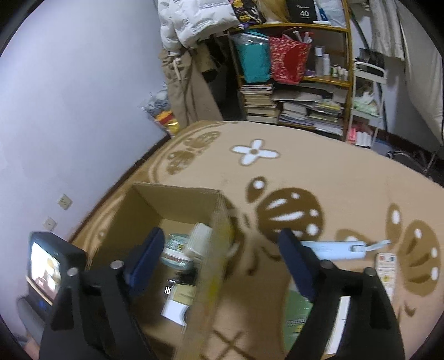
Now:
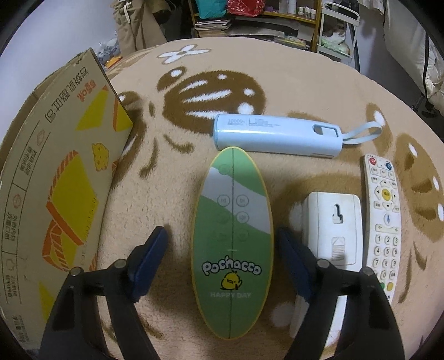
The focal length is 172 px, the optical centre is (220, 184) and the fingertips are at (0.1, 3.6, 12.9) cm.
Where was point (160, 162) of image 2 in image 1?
[262, 266]
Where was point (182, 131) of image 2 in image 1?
[273, 245]
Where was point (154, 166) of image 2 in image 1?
[258, 268]
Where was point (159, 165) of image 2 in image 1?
[261, 268]
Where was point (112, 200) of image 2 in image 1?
[228, 288]
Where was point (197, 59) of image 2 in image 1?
[272, 167]
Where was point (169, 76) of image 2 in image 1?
[254, 187]
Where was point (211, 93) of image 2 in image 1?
[290, 213]
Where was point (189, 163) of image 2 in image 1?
[280, 268]
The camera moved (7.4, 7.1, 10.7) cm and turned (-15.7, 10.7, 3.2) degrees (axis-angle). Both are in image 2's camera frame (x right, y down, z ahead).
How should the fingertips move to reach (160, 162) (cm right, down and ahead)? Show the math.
Match in image 1: (262, 266)
Lens distortion: too large to triangulate
Depth ≈ 14.7 cm
Right of the camera ≈ -5.4 cm
Down from the camera ≈ -2.0 cm
From the fingertips = (right, down, depth) - fingertips = (-5.4, -2.0, 14.7) - (0.1, 3.6, 12.9) = (-5.5, -5.6, 1.8) cm
Between the fingers? no
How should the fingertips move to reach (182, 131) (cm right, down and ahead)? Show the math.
Match in image 1: (273, 245)
Lens distortion: too large to triangulate
Depth ≈ 15.8 cm
Right of the camera ≈ -3.8 cm
Down from the camera ≈ -5.1 cm
From the fingertips = (right, down, depth) - fingertips = (-3.8, -5.1, 15.8) - (0.1, 3.6, 12.9) = (-3.9, -8.7, 2.9) cm
Between the fingers? no
